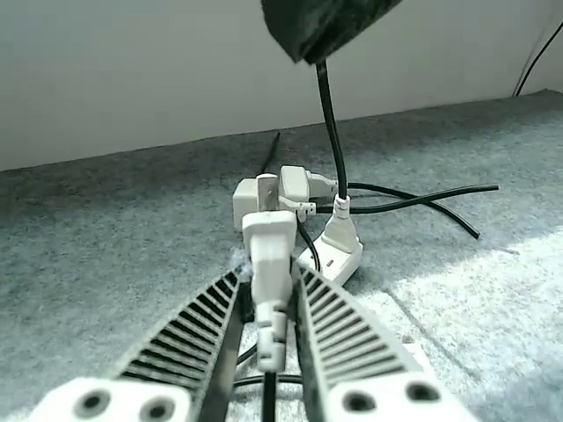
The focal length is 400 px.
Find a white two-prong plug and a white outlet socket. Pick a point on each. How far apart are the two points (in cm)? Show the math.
White two-prong plug: pixel (270, 251), depth ≈ 12.1 cm
White outlet socket: pixel (334, 251), depth ≈ 26.1 cm
Offset in the image plane ≈ 4.1 cm
Depth offset = 26.1 - 12.1 = 14.0 cm
Distance = √(offset in the image plane² + depth offset²) = √(4.1² + 14.0²) = 14.6 cm
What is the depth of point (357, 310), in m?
0.101
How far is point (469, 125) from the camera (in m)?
0.506
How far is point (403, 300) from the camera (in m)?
0.254
